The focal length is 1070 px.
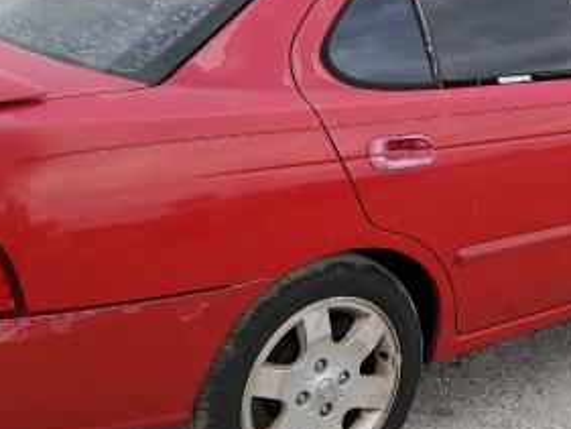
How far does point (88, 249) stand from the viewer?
87.4 inches

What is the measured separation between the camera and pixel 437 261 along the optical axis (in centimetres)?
278

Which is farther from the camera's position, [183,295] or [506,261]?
[506,261]

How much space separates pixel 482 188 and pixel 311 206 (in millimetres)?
559

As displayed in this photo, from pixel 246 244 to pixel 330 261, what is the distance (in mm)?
275

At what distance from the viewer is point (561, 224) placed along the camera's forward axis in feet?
9.94

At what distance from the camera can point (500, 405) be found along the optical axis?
3325 millimetres

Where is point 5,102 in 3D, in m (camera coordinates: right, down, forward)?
(-0.57, -0.23, 2.21)

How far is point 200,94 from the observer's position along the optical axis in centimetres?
240

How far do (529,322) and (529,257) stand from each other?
0.85ft

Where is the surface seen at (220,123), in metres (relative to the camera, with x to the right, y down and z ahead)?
(-0.14, -0.20, 2.37)

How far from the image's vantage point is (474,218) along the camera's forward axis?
110 inches

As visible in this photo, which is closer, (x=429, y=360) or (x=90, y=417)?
(x=90, y=417)

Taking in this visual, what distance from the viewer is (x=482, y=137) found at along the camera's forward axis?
2.78 metres

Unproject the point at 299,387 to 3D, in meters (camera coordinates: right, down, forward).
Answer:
(0.04, 0.42, 2.65)

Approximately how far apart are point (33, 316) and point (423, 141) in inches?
41.2

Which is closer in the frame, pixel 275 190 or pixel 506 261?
pixel 275 190

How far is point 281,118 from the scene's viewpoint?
2.45m

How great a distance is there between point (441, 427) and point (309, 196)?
3.49 ft

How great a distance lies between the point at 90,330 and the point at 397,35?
1.09 meters

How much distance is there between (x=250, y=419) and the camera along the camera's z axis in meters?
2.65
